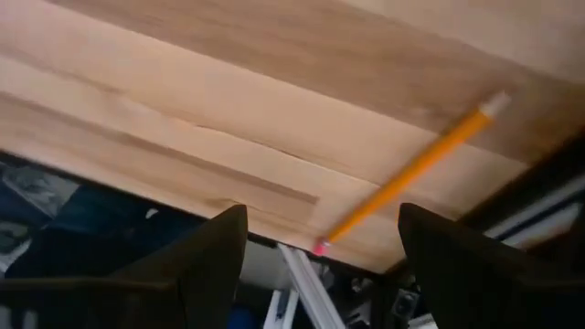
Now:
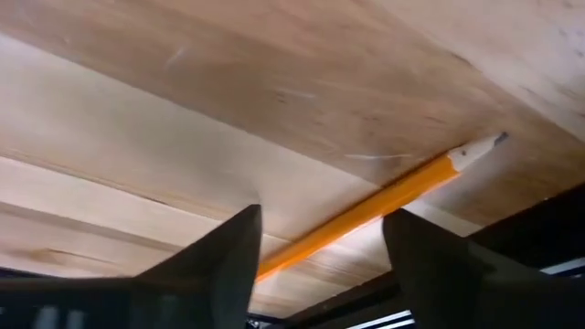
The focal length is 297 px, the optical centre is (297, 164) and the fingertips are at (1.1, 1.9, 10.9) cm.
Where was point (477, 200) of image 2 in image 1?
[513, 139]
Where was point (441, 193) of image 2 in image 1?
[483, 136]
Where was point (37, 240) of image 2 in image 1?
[225, 193]
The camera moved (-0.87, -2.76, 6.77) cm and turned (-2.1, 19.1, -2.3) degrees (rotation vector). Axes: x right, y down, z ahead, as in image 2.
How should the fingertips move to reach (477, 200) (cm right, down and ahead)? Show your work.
In image 1: (513, 139)
Lens distortion: small
Without the rotation = (513, 139) rotated by (2.1, -19.1, 2.3) degrees = (389, 138)
Shift in x = 389 - 477 = -88 px
Pixels from centre = 389 - 297 = 92 px
Depth = (focal length × move right - pixels from centre × move ahead) / shift = (297 × (-0.87) - 92 × 6.77) / (-88) = (-258.39 - 622.84) / (-88) = -881.23 / (-88) = 10.0 cm
Right of the camera = (x - centre x) × depth / focal length = (477 - 297) × 10.0 / 297 = 6.1 cm
Down from the camera = (y - centre y) × depth / focal length = (200 - 164) × 10.0 / 297 = 1.2 cm
From the fingertips = (right, down, depth) - fingertips = (6.1, 1.2, 10.0) - (1.1, 1.9, 10.9) = (5.0, -0.7, -0.9) cm
Between the fingers? no
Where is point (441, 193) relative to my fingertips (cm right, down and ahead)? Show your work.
In image 1: (483, 136)
Lens distortion: small
Without the rotation = (483, 136) rotated by (2.1, -19.1, 2.3) degrees = (367, 134)
Shift in x = 367 - 441 = -74 px
Pixels from centre = 367 - 297 = 70 px
Depth = (focal length × move right - pixels from centre × move ahead) / shift = (297 × (-0.87) - 70 × 6.77) / (-74) = (-258.39 - 473.9) / (-74) = -732.29 / (-74) = 9.9 cm
Right of the camera = (x - centre x) × depth / focal length = (441 - 297) × 9.9 / 297 = 4.8 cm
Down from the camera = (y - centre y) × depth / focal length = (193 - 164) × 9.9 / 297 = 1.0 cm
From the fingertips = (right, down, depth) - fingertips = (4.8, 1.0, 9.9) - (1.1, 1.9, 10.9) = (3.7, -0.9, -1.0) cm
Between the fingers? maybe
